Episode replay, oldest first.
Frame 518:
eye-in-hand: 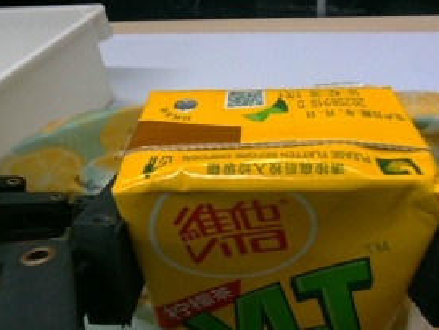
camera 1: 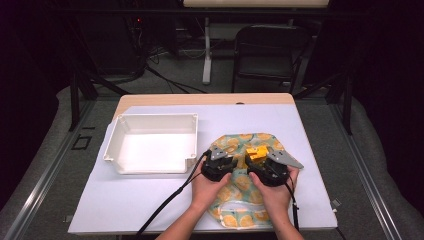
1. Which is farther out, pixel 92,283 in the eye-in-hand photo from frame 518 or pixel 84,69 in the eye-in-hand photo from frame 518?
pixel 84,69 in the eye-in-hand photo from frame 518
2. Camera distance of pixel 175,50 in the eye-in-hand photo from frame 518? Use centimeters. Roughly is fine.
40
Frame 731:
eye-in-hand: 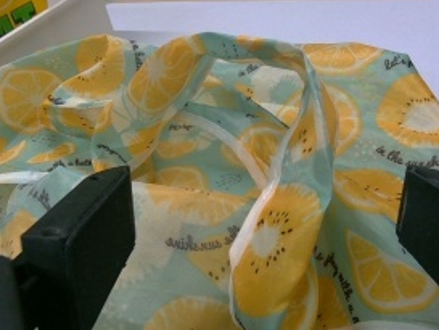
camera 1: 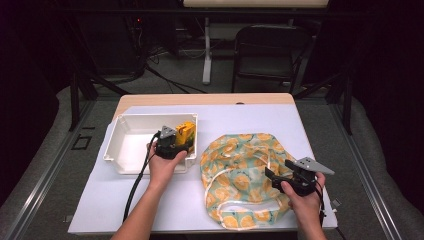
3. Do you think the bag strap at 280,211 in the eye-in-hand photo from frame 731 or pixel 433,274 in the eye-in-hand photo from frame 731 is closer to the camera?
pixel 433,274 in the eye-in-hand photo from frame 731
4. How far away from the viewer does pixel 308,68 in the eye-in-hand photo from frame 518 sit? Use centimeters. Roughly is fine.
32
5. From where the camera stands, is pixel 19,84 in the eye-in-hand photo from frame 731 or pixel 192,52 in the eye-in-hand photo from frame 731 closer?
pixel 192,52 in the eye-in-hand photo from frame 731
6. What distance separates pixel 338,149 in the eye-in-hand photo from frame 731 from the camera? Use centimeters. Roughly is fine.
17
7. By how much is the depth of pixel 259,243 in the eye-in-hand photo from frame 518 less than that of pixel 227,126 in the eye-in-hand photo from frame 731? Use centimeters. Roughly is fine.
9
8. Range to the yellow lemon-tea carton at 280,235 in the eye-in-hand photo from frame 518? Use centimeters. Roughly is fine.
7
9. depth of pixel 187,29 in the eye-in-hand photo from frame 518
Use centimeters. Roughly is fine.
44
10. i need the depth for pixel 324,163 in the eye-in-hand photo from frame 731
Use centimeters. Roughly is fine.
11
